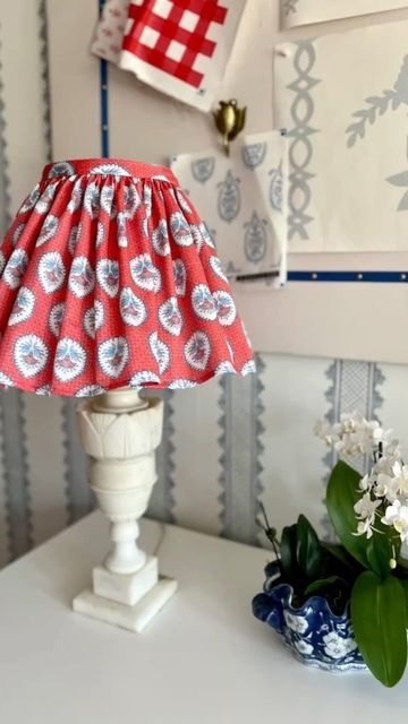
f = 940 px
- gripper opening for the brass wall ornament located at [229, 121]: 4.0 cm
- max-extent winner the white marble lamp base located at [122, 505] vs the brass wall ornament located at [229, 121]: the white marble lamp base
- the white fabric swatch located at [243, 201] longest dimension: 20.6 cm
- camera-to-square marble base located at [127, 611] distance: 118.0 cm
- viewer distance to the blue and white porcelain bowl located at [308, 627]: 105.4 cm
- the square marble base located at [127, 611] len: 12.8 cm
